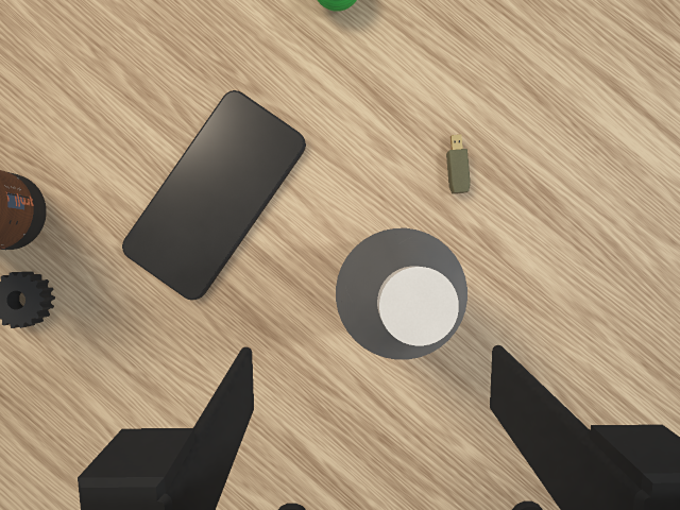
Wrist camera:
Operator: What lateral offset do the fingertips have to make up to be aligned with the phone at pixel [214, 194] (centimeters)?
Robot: 11.0 left
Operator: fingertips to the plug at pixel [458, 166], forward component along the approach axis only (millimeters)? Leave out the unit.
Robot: 223
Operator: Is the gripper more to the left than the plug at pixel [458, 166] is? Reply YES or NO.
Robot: YES
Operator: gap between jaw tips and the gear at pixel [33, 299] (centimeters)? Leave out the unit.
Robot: 33.2
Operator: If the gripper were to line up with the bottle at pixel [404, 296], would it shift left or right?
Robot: right
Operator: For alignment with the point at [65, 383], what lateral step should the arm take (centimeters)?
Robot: 23.5 left
